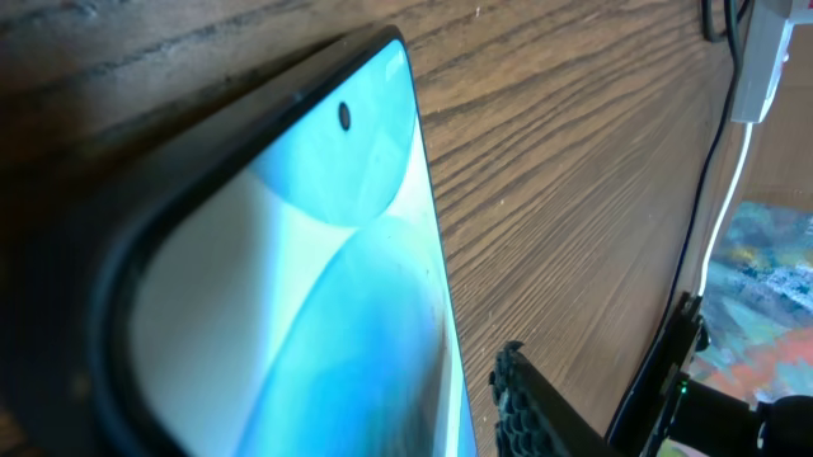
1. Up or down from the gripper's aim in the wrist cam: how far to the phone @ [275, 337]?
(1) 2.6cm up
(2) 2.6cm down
(1)
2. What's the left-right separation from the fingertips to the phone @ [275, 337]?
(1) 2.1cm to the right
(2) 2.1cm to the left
(2)
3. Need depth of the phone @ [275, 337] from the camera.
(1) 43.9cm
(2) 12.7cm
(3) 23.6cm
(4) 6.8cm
(4)
